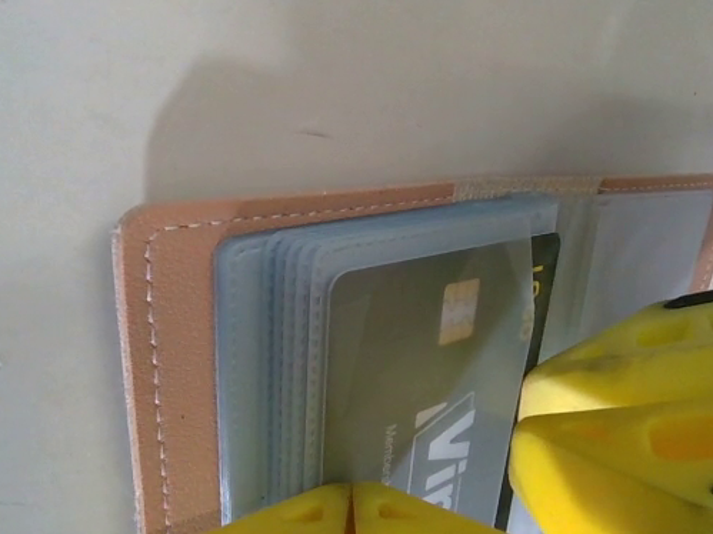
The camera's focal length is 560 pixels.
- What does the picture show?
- A dark card with a gold chip sits in a clear sleeve of an open tan card holder, with yellow gripper fingers around it.
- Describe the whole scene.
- An open tan card holder with a stack of clear plastic sleeves lies on a plain, pale surface. A dark card with a chip is in the top sleeve. Yellow gripper fingers reach in from the bottom and right, and soft shadows fall on the surface.
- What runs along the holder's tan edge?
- A line of light-coloured stitching.
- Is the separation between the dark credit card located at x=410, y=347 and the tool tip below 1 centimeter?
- No.
